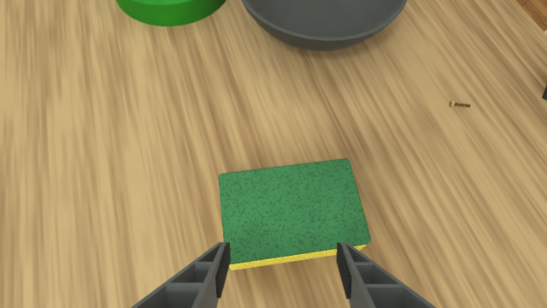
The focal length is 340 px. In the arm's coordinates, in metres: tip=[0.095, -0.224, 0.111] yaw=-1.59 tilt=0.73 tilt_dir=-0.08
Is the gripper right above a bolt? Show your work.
Bolt: at (458, 104)
Spot straight below the gripper: (277, 273)
Offset right in the image: about 0.149 m
Offset up in the image: about 0.135 m
Image right, in the arm's axes = (cos(yaw), sin(yaw)) = (cos(-1.59), sin(-1.59)) = (-0.019, -1.000)
Image up, in the arm's axes = (-sin(yaw), cos(yaw)) = (1.000, -0.019)
Move = offset right * image right + offset up * image up = 0.149 * (-0.019, -1.000) + 0.135 * (1.000, -0.019) = (0.132, -0.152) m
Target = tip + move = (0.095, -0.224) + (0.132, -0.152) = (0.227, -0.376) m
Length of the move = sqrt(0.132^2 + (-0.152)^2) = 0.201 m
Lined up (within 0.02 m)? 0.201 >= 0.02, so no
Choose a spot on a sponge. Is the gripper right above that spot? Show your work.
Sponge: at (291, 212)
Spot straight below the gripper: (277, 273)
Offset right in the image: about 0.007 m
Offset up in the image: about 0.032 m
Image right, in the arm's axes = (cos(yaw), sin(yaw)) = (cos(-1.59), sin(-1.59)) = (-0.019, -1.000)
Image up, in the arm's axes = (-sin(yaw), cos(yaw)) = (1.000, -0.019)
Move = offset right * image right + offset up * image up = 0.007 * (-0.019, -1.000) + 0.032 * (1.000, -0.019) = (0.032, -0.008) m
Target = tip + move = (0.095, -0.224) + (0.032, -0.008) = (0.127, -0.232) m
Length of the move = sqrt(0.032^2 + (-0.008)^2) = 0.033 m
Lined up (within 0.02 m)? 0.033 >= 0.02, so no
